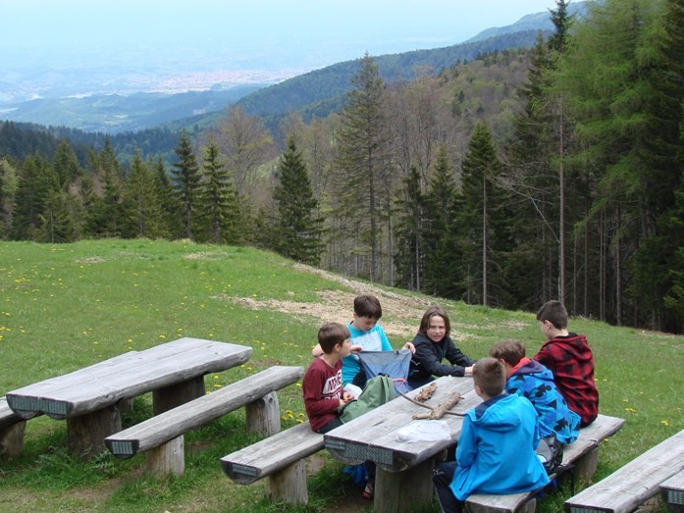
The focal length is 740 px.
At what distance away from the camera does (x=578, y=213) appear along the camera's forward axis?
40.7 meters

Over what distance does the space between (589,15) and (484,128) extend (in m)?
15.0

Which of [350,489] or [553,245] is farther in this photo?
[553,245]

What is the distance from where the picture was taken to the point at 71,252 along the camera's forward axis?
2440cm

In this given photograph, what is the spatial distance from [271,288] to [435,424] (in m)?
15.5

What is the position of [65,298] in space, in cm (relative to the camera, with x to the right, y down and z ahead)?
(-647, 99, 1719)

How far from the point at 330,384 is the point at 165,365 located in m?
2.18

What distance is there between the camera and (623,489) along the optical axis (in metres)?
4.88

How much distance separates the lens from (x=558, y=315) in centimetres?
635

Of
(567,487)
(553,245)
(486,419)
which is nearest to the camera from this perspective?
(486,419)

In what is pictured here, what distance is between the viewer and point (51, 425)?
833 centimetres

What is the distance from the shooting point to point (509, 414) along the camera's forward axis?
5068 millimetres

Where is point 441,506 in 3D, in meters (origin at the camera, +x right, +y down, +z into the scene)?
(0.72, 1.82, 5.38)

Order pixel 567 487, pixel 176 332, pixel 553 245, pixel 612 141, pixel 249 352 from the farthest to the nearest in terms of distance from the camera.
1. pixel 553 245
2. pixel 612 141
3. pixel 176 332
4. pixel 249 352
5. pixel 567 487

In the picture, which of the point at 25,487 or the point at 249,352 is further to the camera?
the point at 249,352

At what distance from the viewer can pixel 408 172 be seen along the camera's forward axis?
64841 mm

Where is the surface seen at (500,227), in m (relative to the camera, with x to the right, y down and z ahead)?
(10.11, -1.88, 46.82)

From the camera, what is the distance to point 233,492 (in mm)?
6505

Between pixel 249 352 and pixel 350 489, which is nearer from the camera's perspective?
pixel 350 489

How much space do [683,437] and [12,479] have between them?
19.5 ft

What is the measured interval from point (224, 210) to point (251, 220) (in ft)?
52.9

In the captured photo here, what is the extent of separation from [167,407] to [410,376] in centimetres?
274

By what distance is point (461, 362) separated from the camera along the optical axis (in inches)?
308
